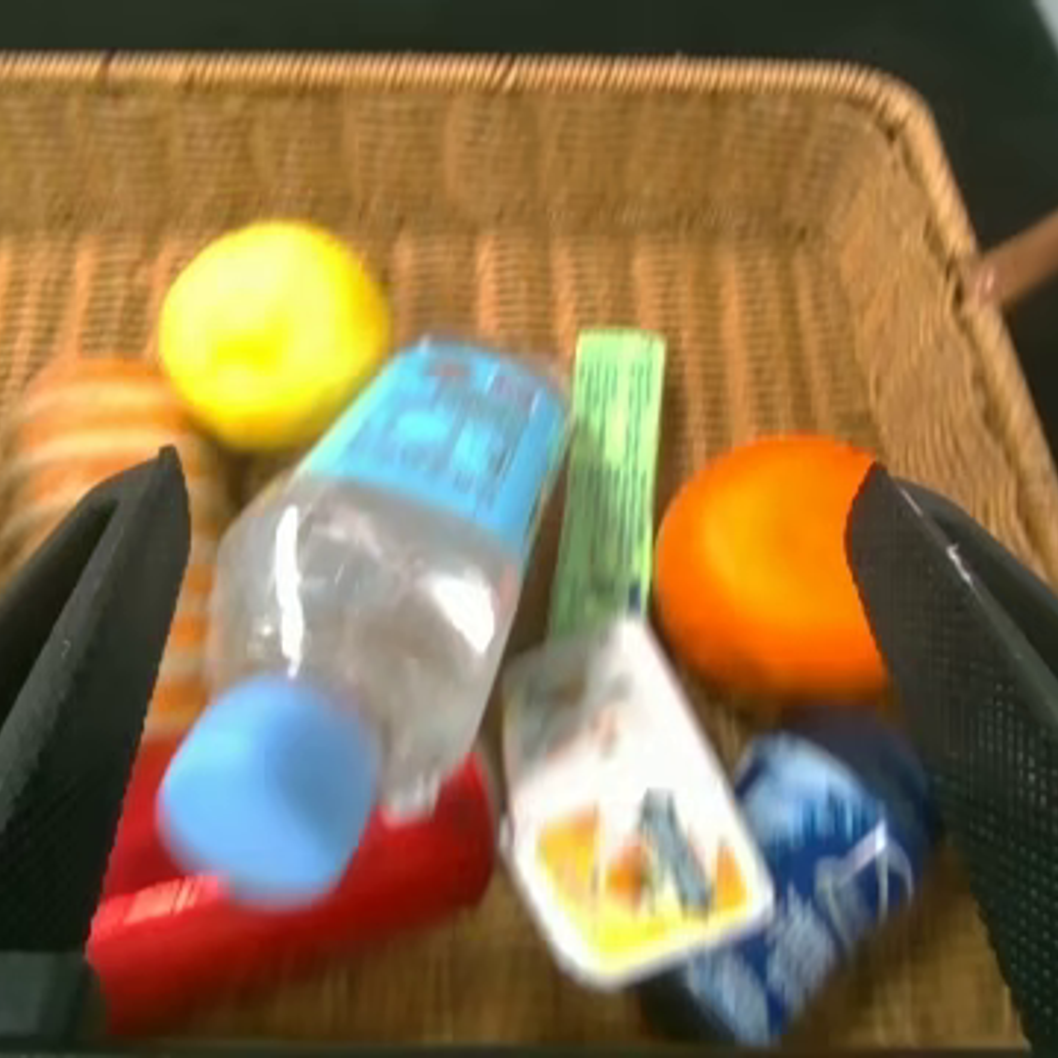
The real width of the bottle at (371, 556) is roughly 6.0 centimeters.
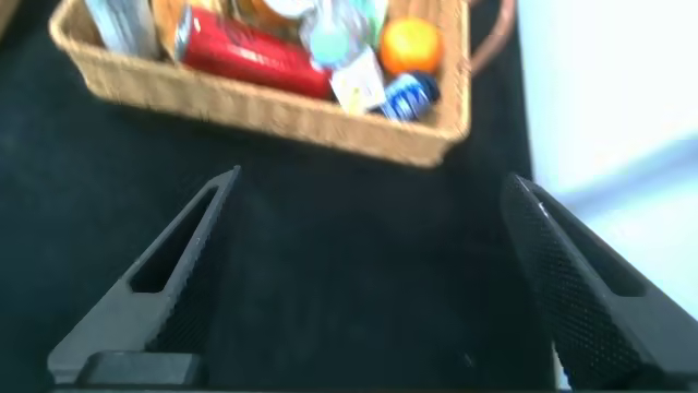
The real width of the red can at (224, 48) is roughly 4.6 centimeters.
